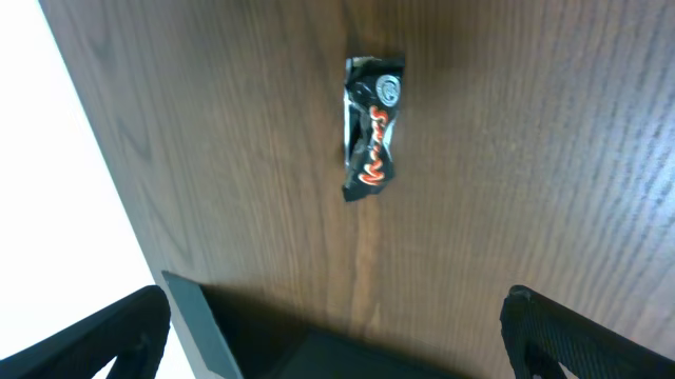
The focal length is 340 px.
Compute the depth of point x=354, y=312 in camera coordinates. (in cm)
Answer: 29.5 cm
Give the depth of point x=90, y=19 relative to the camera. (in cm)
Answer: 28.8 cm
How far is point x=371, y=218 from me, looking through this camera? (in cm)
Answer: 23.8 cm
